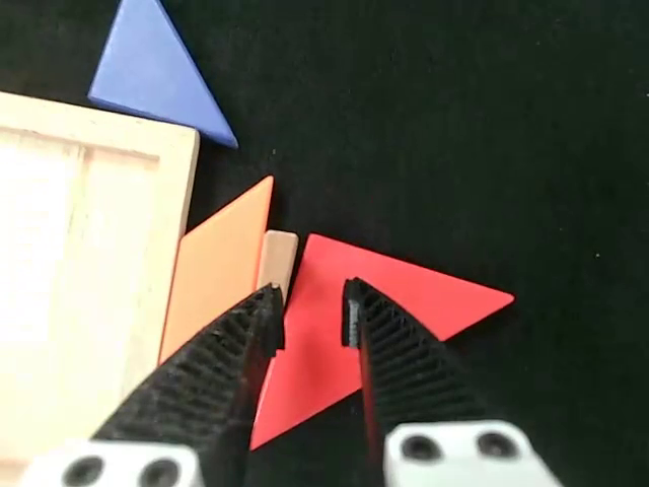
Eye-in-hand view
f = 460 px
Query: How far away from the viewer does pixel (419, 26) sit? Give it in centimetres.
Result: around 15.8 centimetres
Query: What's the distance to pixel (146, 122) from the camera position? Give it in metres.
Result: around 0.144 metres
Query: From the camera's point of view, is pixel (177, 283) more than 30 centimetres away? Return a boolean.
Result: false
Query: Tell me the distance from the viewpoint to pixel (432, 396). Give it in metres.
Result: around 0.090 metres
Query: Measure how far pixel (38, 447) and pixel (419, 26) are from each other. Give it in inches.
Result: around 7.1 inches
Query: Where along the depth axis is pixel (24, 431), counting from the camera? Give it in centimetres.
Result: around 13.6 centimetres
